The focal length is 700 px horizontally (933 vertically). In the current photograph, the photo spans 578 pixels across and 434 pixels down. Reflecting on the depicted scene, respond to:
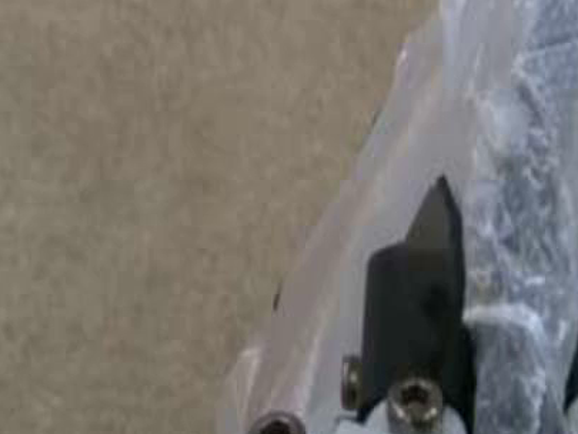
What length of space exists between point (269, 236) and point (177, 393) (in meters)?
0.081

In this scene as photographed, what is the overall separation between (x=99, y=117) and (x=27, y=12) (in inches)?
2.74

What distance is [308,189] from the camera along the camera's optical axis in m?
0.408

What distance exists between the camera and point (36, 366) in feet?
1.202

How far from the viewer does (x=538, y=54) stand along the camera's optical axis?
102 mm

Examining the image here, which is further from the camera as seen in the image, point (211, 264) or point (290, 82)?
point (290, 82)

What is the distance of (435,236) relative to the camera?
115mm

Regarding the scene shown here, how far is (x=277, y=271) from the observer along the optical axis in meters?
0.389

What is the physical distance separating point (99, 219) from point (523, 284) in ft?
1.075

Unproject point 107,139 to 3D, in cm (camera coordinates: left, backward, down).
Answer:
(10.0, -41.4, -3.3)

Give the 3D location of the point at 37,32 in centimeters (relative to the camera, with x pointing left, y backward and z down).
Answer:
(14.3, -43.5, -8.1)

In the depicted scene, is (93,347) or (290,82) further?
(290,82)

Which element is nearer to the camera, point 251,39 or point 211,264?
point 211,264

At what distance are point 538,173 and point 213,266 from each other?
30.1cm

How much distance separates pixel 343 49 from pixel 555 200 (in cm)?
35.4

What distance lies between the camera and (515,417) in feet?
0.302

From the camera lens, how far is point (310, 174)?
1.350 ft

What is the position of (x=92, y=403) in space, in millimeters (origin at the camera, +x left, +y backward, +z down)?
(95, -361, 69)

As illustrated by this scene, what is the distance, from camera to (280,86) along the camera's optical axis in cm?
43.2

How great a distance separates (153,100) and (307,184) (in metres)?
0.097

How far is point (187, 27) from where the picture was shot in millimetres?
443
